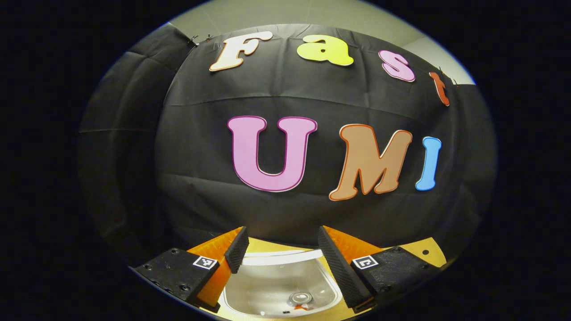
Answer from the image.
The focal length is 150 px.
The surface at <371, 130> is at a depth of 37.3 cm.
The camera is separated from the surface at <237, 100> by 45.8 cm.
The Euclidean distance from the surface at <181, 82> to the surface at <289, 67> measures 55.6 cm.
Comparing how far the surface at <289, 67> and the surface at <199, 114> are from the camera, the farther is the surface at <199, 114>.
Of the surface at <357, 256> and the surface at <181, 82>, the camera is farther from the surface at <181, 82>.
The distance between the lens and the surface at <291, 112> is 43.6 cm.
